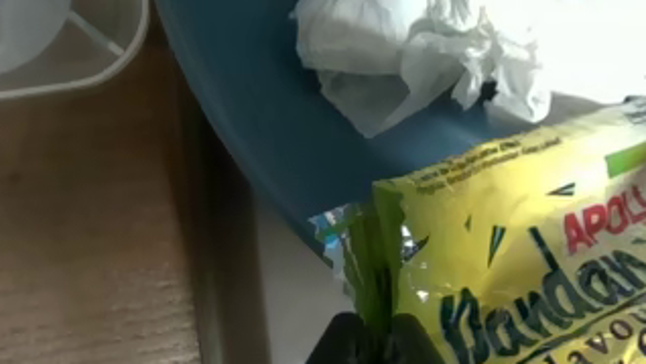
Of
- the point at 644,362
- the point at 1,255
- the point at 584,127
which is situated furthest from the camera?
the point at 1,255

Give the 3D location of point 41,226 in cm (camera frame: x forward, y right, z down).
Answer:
(15.0, -6.1, 0.9)

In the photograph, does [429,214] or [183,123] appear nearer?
[429,214]

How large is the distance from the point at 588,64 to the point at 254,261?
87mm

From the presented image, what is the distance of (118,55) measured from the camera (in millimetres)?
148

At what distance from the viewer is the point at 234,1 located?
127 millimetres

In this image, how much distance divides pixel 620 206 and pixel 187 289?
9.5cm

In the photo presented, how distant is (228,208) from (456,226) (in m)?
0.067

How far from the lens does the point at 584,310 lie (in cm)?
10.2

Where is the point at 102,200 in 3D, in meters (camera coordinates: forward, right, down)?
(0.152, -0.049, 0.004)

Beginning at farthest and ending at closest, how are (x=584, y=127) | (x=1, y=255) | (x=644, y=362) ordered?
(x=1, y=255) → (x=584, y=127) → (x=644, y=362)

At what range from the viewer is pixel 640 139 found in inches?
4.52

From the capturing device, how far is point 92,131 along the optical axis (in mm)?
151

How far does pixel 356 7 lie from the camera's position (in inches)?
5.45

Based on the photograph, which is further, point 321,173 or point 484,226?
point 321,173

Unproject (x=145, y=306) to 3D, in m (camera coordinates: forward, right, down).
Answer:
(0.154, -0.040, 0.027)

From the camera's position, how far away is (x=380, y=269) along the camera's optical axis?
101mm

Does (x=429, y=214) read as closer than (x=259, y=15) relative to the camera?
Yes

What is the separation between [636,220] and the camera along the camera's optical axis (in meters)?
0.109

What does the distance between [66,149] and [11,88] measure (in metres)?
0.017

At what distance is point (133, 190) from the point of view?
153mm

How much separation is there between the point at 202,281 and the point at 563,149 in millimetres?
87
